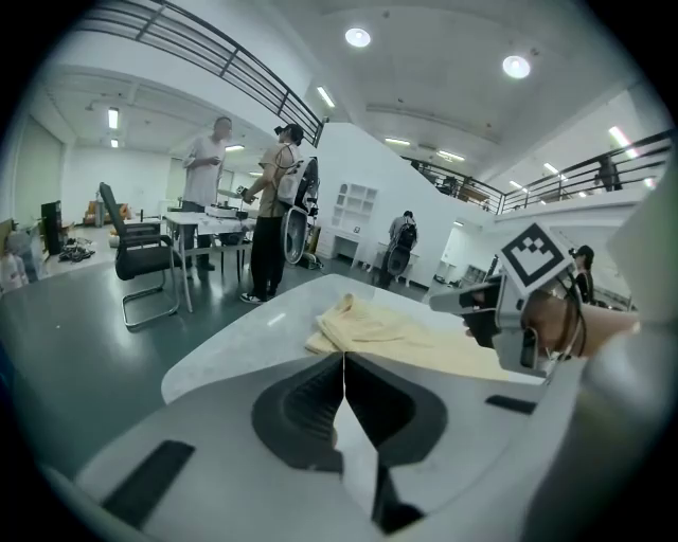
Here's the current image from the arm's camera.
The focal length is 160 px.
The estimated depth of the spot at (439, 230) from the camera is 3.4 m.
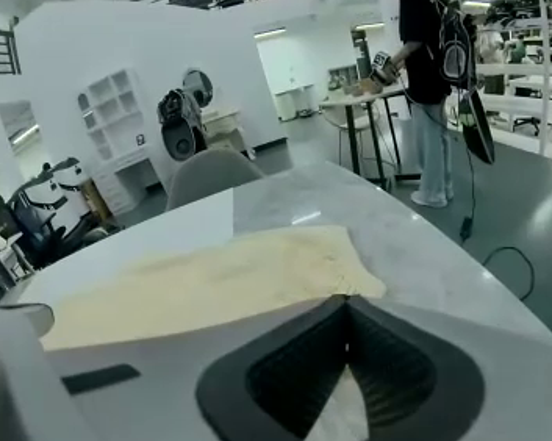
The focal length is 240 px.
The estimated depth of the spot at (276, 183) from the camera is 0.5 m.
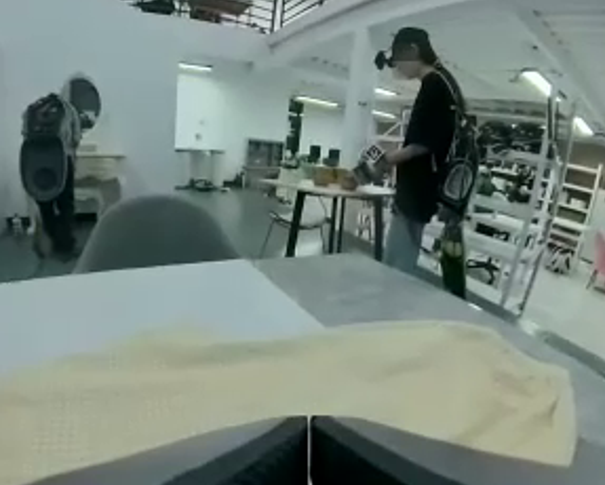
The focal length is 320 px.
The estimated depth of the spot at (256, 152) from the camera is 6.1 m.
